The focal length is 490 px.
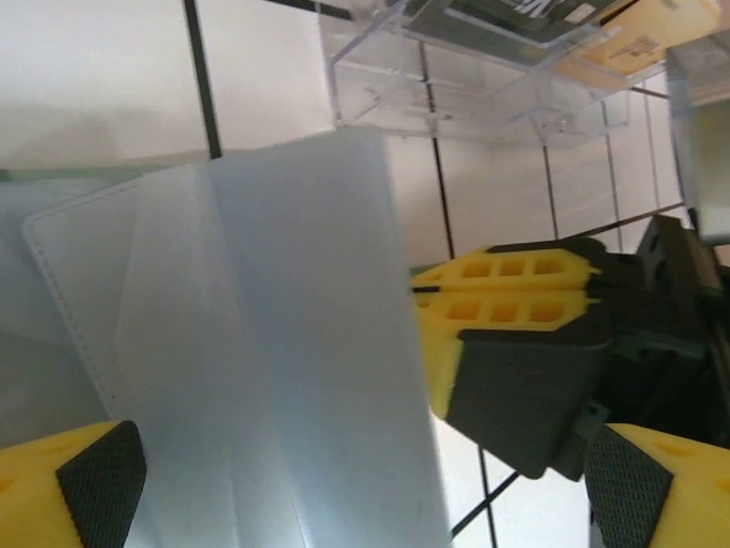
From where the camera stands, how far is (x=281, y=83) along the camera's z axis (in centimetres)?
14.7

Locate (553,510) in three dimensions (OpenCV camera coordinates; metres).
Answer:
(0.098, 0.122, 0.254)

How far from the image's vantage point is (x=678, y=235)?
0.16 meters

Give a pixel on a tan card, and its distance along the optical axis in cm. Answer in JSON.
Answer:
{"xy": [650, 25], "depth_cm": 21.3}

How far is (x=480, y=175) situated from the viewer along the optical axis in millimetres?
221

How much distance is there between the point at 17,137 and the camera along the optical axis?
3.91 inches

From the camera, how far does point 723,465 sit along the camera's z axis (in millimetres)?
73

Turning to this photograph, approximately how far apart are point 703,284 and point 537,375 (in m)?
0.06

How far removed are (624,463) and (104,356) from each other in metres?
0.10

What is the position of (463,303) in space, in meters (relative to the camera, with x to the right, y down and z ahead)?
(0.031, 0.009, 0.153)

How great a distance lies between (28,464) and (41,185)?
0.193 ft

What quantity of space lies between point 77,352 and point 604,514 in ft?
0.35

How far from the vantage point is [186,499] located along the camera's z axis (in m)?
0.11

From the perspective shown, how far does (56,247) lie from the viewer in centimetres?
9.6

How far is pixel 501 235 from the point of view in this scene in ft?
0.76

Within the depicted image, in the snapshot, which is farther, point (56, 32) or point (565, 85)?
point (565, 85)

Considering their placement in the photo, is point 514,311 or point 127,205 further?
point 514,311

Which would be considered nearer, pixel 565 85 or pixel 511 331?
pixel 511 331
